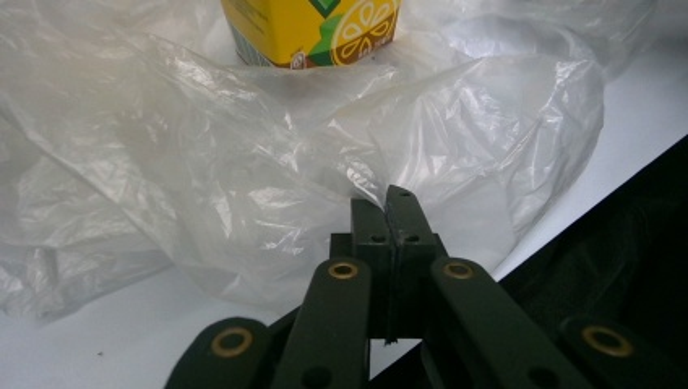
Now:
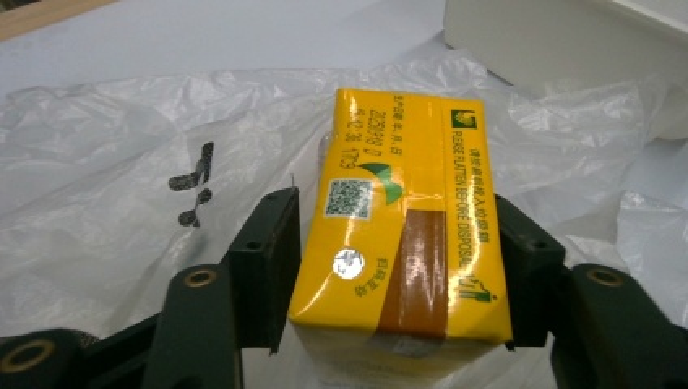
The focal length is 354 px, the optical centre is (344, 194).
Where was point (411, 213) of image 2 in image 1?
moved
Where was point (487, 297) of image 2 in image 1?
moved
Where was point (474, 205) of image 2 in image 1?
moved
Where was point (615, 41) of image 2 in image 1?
out of view
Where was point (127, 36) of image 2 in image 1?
out of view
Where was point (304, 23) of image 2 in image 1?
out of view
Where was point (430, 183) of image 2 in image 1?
moved
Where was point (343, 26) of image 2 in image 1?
out of view
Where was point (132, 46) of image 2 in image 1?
out of view
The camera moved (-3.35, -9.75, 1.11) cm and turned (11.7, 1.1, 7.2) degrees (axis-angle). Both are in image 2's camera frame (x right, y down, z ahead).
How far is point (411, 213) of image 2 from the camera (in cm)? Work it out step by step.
In image 1: it moved, so can't triangulate
Depth ≈ 7.7 cm
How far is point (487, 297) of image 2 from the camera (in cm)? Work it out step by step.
In image 1: it moved, so can't triangulate
Depth ≈ 6.8 cm
